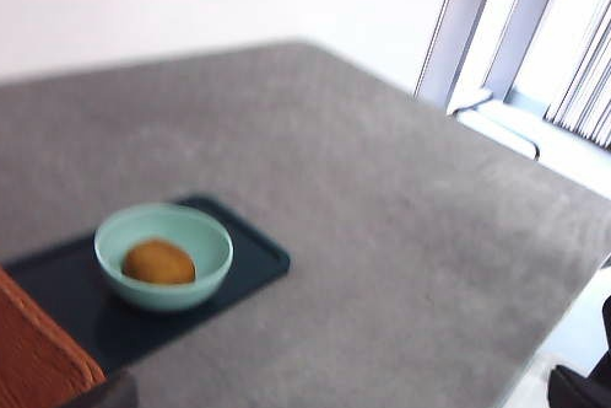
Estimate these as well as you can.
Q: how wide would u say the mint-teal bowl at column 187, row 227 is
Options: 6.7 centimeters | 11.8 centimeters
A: 11.8 centimeters
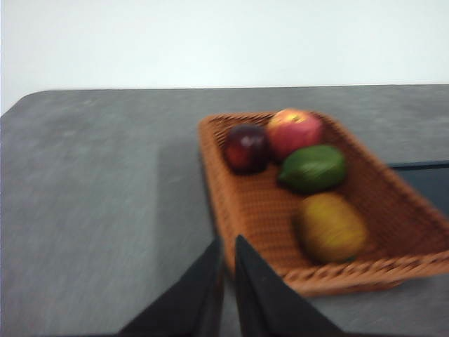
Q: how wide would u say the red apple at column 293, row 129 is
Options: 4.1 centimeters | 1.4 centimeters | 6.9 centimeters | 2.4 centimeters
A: 6.9 centimeters
